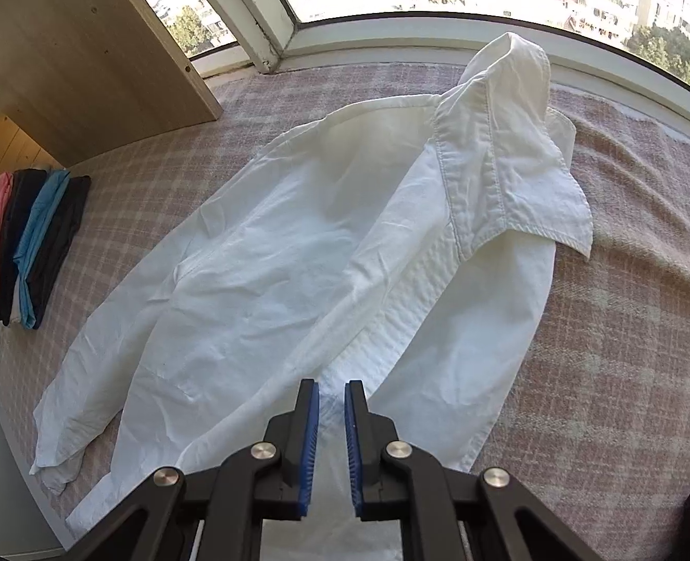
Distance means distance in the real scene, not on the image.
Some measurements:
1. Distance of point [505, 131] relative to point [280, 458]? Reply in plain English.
18.9 cm or so.
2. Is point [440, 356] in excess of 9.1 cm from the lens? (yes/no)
Yes.
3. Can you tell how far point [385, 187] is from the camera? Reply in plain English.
Looks like 18.5 cm.
